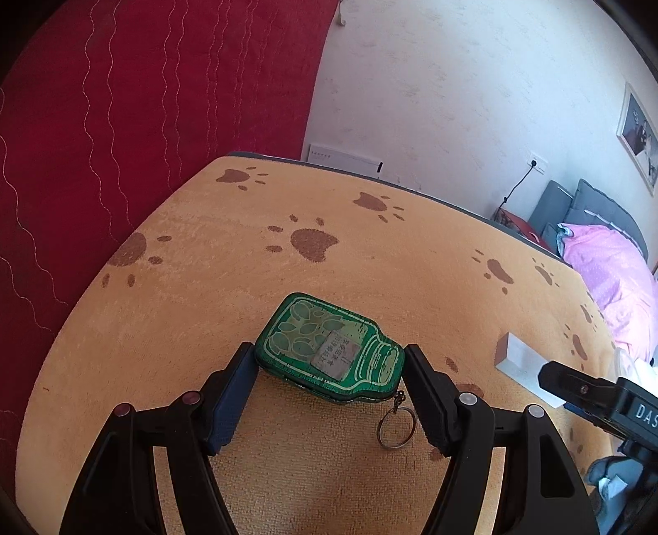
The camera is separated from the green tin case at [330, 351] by 4 inches.
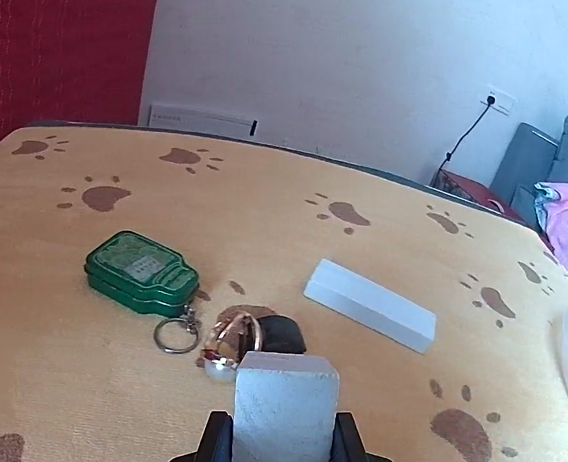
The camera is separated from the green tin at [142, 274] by 8 inches.
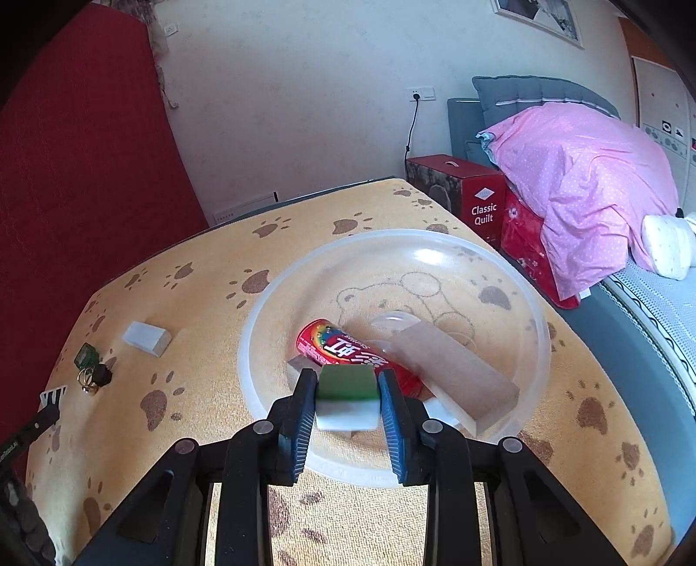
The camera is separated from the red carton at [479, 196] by 41 inches.
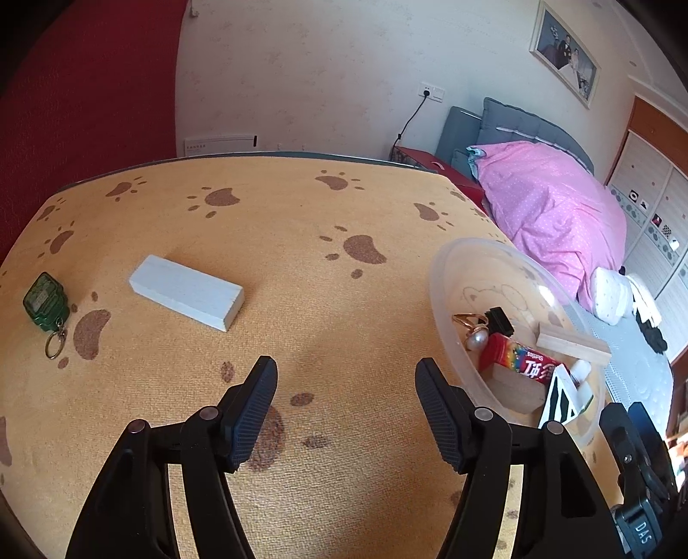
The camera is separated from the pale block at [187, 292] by 6 inches.
